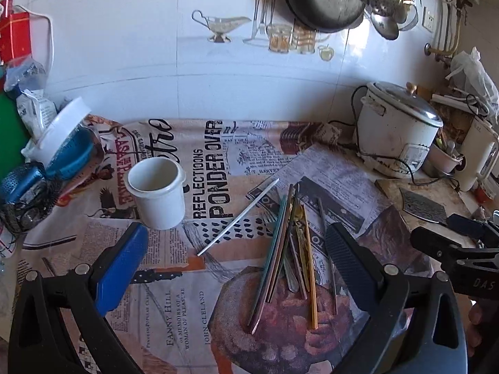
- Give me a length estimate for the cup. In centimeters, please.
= 12.1
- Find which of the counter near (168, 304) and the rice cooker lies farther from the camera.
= rice cooker
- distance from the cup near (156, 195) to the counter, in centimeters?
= 15.3
